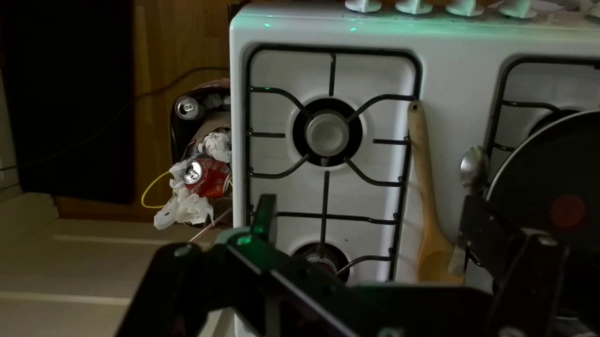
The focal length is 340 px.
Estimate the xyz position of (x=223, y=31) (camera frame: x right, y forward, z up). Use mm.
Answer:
(-299, 1309, 526)

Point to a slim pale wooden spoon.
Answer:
[425,189]

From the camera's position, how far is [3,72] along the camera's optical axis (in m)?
1.372

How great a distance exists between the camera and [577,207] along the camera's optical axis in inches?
17.81

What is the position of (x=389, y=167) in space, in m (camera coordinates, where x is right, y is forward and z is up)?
(0.128, 0.504, 0.003)

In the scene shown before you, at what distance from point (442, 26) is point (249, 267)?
1.458 feet

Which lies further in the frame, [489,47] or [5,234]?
[5,234]

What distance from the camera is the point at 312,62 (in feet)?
1.521

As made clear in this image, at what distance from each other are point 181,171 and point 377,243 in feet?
1.454

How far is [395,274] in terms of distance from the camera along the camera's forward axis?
1.746ft

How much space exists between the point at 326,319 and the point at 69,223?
1.818 meters

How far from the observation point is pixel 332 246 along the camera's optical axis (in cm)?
55.0

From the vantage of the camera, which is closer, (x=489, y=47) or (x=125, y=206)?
(x=489, y=47)

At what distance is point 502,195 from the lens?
1.402ft

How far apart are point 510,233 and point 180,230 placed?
1.560 metres

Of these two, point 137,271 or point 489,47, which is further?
point 137,271

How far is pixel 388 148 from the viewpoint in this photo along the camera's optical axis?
49.6cm

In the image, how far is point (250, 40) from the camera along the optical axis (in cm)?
45.0
